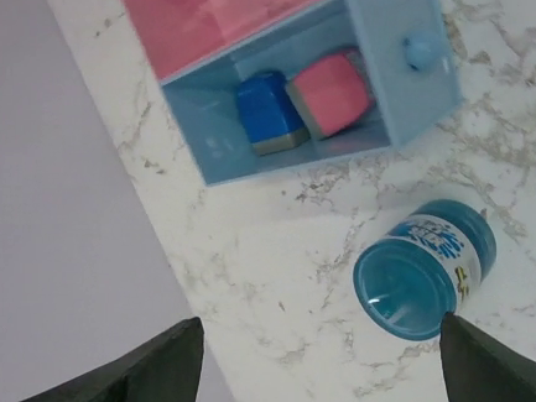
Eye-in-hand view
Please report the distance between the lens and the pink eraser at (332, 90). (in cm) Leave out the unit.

29.4

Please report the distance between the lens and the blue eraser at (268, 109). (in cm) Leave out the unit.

33.5

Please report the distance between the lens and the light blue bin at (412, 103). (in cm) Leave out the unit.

23.8

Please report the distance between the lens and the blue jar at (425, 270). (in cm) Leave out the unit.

26.2

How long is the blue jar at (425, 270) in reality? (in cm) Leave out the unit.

9.3

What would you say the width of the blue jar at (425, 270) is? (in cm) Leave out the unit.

5.6

